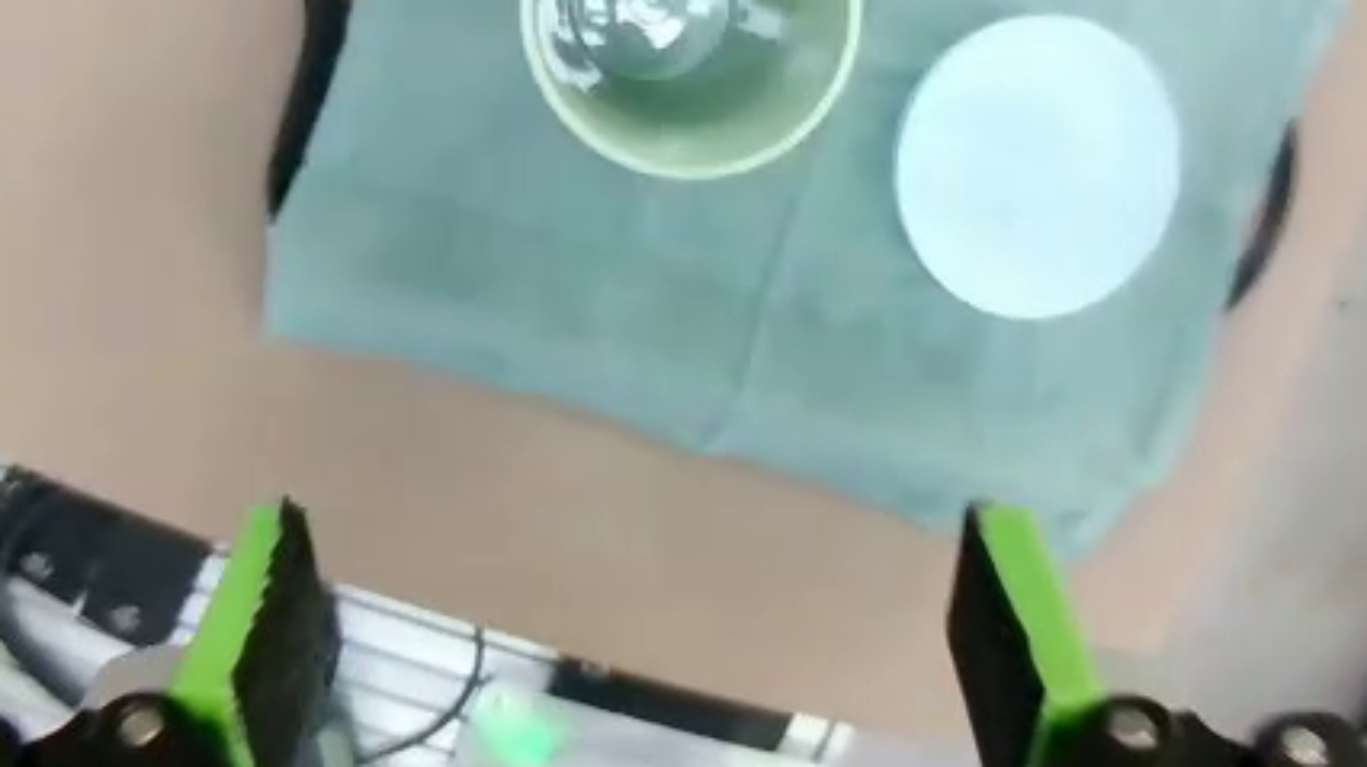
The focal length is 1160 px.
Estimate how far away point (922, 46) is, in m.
0.459
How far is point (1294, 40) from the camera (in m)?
0.446
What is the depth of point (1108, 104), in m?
0.420
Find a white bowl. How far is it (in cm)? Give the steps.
Pixel: (1041, 126)
Opposite edges: (1038, 17), (1038, 319)
Apparent span = 319 − 17 = 302 px
Actual span ≈ 11.5 cm
Distance from the camera = focal length × actual span / apparent span = 1160 × 11.5 / 302 = 44.2 cm
